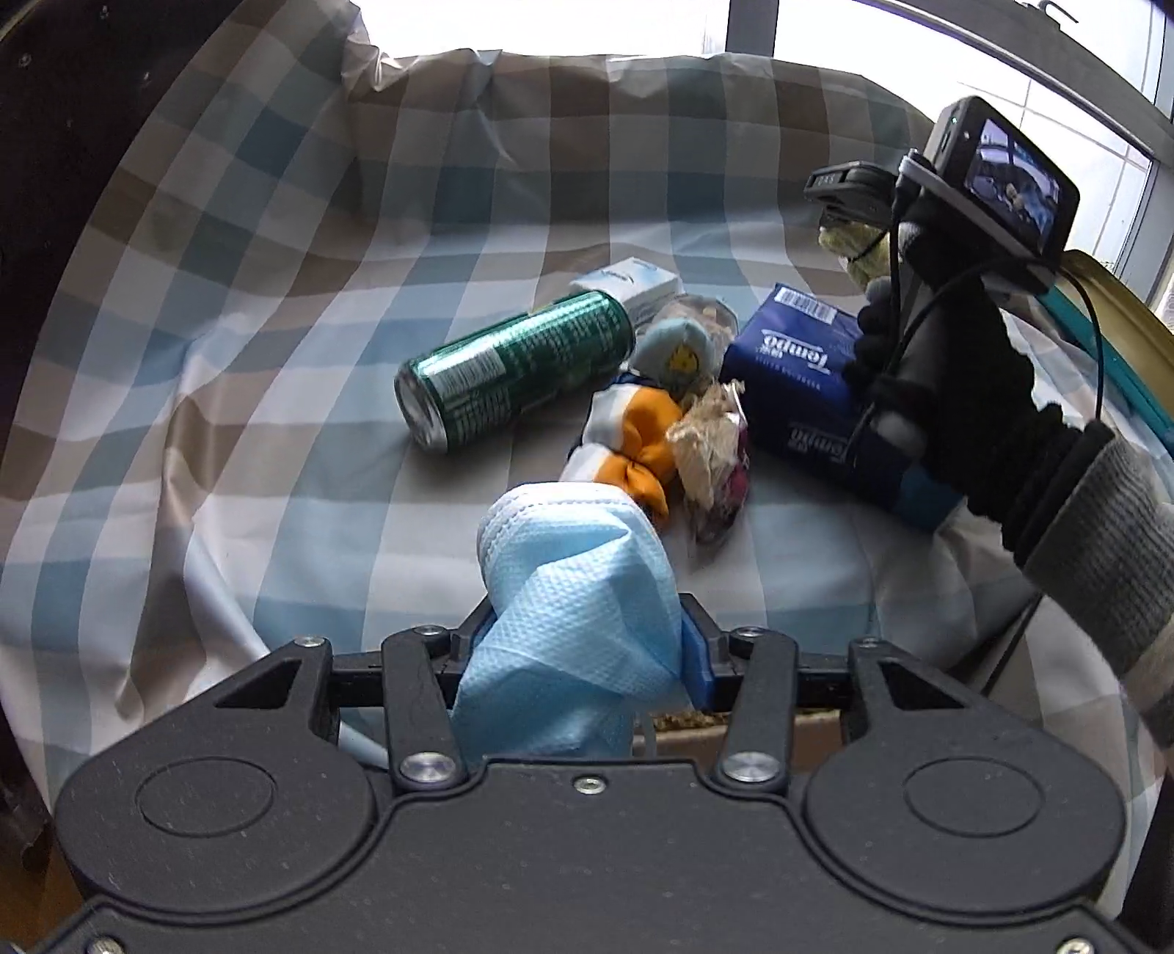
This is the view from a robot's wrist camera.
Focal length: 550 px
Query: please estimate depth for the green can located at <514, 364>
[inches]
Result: 11.3 inches.
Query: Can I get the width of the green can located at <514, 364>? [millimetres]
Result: 52 millimetres.
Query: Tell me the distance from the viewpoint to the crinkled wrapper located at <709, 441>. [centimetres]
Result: 23.2 centimetres.
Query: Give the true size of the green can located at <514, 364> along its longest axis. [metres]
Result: 0.145 metres.
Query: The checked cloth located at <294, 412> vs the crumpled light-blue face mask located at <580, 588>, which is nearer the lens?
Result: The crumpled light-blue face mask.
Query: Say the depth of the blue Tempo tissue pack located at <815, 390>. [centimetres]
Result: 26.8 centimetres.
